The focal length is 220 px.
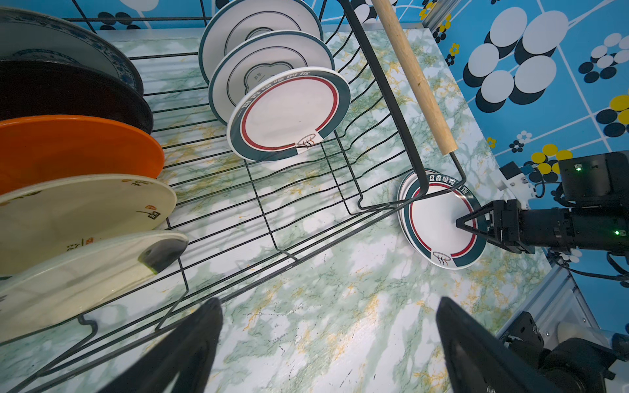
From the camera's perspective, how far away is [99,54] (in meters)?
0.238

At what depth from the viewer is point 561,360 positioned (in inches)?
13.12

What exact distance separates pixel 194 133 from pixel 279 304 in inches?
11.07

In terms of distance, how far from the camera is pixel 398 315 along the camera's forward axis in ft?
1.267

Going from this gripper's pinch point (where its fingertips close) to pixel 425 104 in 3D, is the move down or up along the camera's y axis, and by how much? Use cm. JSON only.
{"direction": "up", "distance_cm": 13.7}

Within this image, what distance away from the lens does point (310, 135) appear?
1.239 ft

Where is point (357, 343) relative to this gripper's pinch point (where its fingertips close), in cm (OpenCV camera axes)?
(4.7, 18.9, 25.5)

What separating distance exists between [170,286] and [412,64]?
0.403m

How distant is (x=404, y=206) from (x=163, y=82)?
405 mm

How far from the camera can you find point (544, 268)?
554mm

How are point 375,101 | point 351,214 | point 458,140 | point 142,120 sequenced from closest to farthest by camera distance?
point 142,120, point 351,214, point 375,101, point 458,140

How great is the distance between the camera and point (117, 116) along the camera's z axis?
0.253 metres

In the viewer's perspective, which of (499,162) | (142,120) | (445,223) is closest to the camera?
(142,120)

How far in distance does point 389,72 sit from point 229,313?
565mm

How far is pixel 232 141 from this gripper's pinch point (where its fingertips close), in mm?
247

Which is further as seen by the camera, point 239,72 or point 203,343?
point 239,72

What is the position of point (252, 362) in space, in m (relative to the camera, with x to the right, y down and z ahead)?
(-0.103, 0.227, 0.296)

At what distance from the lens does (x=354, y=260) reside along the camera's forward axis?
38.5cm

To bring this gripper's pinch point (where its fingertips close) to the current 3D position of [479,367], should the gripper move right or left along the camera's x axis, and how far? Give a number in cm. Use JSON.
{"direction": "right", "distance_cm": 4.5}

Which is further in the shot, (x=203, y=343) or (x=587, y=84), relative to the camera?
(x=587, y=84)

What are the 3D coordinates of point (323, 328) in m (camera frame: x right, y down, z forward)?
(-0.008, 0.210, 0.338)

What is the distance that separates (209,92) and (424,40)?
2.056 feet

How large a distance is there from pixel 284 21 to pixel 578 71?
62.0 cm

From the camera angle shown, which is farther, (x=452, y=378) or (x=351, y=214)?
(x=351, y=214)

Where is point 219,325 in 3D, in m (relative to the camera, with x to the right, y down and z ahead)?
(-0.048, 0.060, 0.098)

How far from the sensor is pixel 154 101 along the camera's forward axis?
33.9 cm

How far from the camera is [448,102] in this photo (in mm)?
595
